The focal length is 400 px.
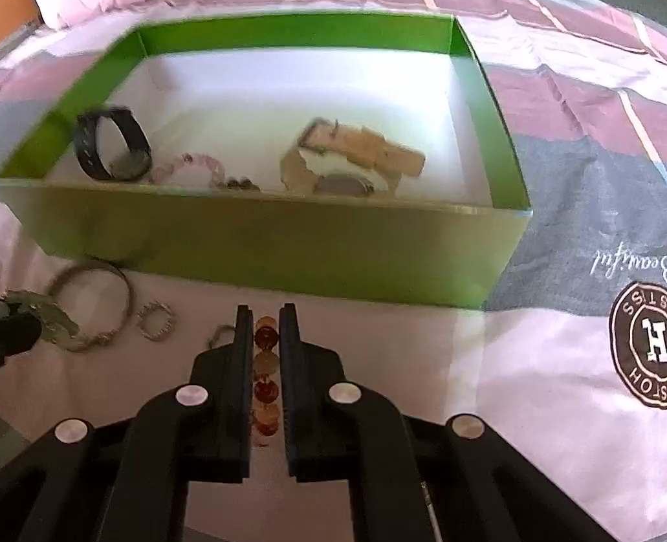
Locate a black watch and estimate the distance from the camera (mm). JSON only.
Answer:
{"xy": [112, 147], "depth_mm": 273}

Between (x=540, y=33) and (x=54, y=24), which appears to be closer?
(x=540, y=33)

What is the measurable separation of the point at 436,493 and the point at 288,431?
34 millimetres

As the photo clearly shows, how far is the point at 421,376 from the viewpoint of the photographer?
179 mm

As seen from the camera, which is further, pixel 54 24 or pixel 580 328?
pixel 54 24

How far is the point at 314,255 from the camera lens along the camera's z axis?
17.3 cm

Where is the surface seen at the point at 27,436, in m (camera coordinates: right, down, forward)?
(-0.152, 0.094, 0.150)

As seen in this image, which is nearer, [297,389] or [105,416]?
[297,389]

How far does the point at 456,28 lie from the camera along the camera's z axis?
0.243 m

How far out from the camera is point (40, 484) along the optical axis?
0.051 m

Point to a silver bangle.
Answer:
(94, 305)

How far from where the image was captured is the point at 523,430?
6.37 inches

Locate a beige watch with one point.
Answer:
(346, 167)

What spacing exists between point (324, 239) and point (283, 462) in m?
0.097

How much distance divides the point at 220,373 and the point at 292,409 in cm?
2.0

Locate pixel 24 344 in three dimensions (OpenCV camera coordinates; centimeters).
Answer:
(-12.4, 3.6, 12.6)

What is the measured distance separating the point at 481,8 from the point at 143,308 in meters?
0.543

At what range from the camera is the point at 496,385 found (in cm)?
17.4

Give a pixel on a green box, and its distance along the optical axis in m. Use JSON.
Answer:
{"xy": [261, 242], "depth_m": 0.169}

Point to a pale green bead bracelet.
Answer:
[48, 312]

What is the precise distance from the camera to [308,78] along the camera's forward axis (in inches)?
11.91

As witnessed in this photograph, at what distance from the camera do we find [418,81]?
11.62 inches

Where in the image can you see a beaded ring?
(154,321)
